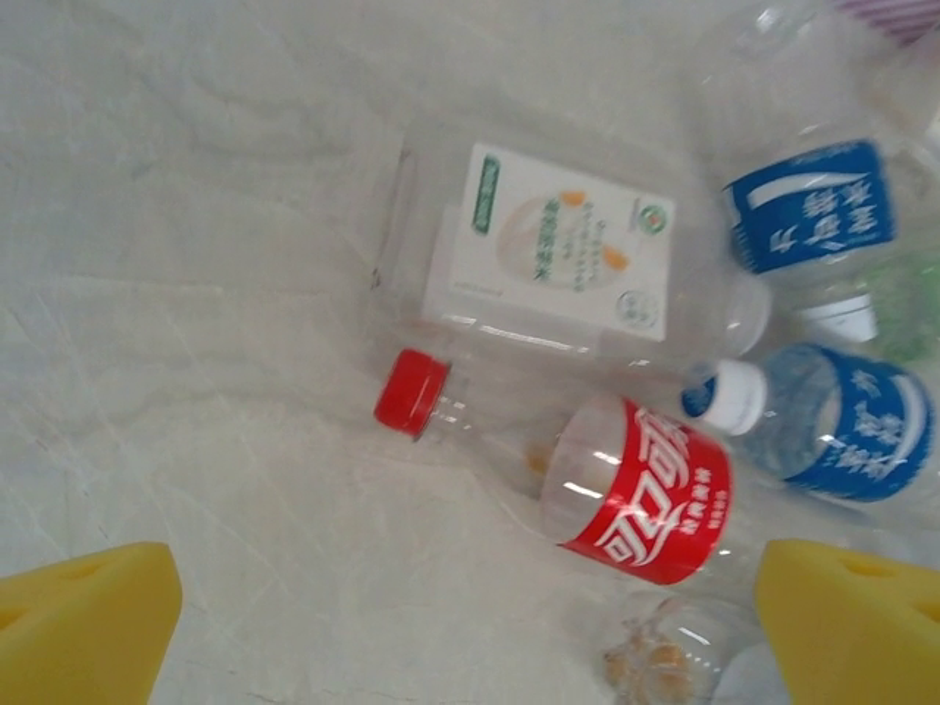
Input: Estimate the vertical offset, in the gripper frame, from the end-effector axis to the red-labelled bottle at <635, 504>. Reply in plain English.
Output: In the end effector's frame, the vertical correction needed to align with the red-labelled bottle at <635, 504> is 5.8 centimeters down.
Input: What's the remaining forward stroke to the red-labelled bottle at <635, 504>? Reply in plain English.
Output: For the fingertips to be even with the red-labelled bottle at <635, 504>, the arm must advance 8.4 centimeters.
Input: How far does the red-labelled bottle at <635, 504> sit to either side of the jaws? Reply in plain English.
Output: The arm's lateral step to align the jaws with the red-labelled bottle at <635, 504> is 5.8 centimeters to the right.
